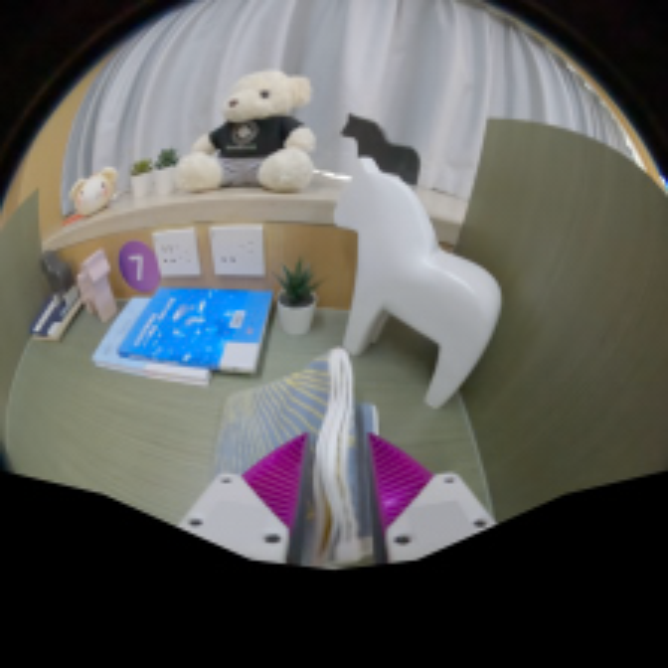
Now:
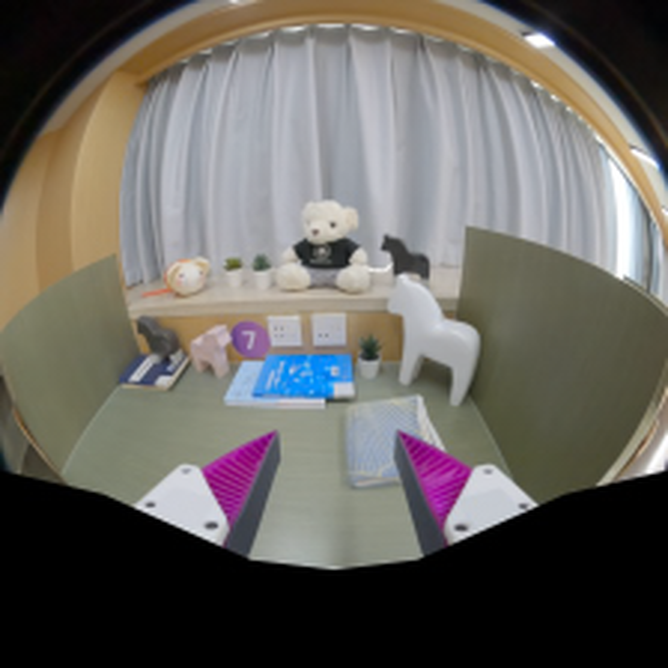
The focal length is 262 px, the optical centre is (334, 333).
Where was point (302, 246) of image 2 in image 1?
[222, 130]
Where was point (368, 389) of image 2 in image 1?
[283, 356]
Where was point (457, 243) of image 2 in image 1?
[460, 166]
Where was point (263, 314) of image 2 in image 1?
[150, 229]
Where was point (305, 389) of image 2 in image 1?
[182, 349]
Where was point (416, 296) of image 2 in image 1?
[387, 197]
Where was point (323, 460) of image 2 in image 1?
[184, 488]
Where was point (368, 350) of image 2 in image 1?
[293, 288]
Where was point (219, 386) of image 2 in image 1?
[99, 334]
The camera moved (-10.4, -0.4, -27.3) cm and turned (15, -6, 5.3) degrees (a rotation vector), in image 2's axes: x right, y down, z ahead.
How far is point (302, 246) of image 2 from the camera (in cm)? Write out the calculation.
In image 1: (222, 130)
Lens distortion: too large to triangulate
Estimated depth ~ 69.4 cm
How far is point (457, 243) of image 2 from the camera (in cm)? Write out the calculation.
In image 1: (460, 166)
Lens distortion: too large to triangulate
Estimated depth ~ 101.2 cm
